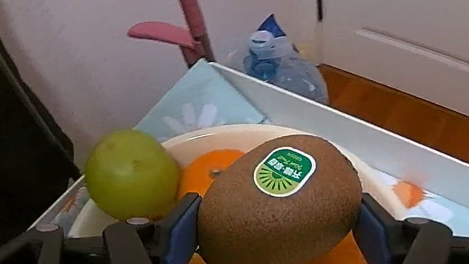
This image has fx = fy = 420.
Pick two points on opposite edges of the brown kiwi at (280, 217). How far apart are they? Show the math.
True span ≈ 4.0 cm
Edge pixels: (248, 152), (303, 263)
Apparent span = sqrt((303 - 248)^2 + (263 - 152)^2) = 124 px
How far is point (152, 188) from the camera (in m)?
0.210
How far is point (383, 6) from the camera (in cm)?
121.8
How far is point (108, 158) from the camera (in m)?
0.209
